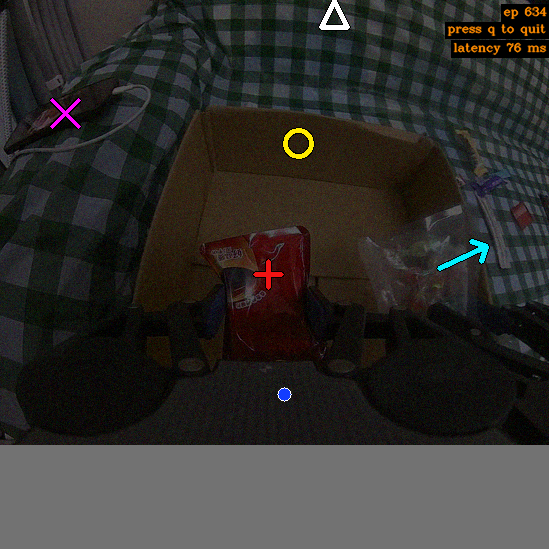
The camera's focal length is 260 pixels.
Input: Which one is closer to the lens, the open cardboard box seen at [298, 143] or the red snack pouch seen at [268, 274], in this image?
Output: The red snack pouch
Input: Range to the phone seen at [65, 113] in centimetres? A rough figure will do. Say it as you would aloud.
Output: Eighteen centimetres
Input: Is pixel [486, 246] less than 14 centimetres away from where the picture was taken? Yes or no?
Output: No
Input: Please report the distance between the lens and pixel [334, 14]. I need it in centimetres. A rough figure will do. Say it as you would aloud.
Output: Thirty-four centimetres
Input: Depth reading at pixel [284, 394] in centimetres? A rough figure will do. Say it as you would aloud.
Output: Five centimetres
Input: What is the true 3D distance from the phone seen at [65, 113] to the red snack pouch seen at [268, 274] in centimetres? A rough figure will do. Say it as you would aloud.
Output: Twenty-five centimetres
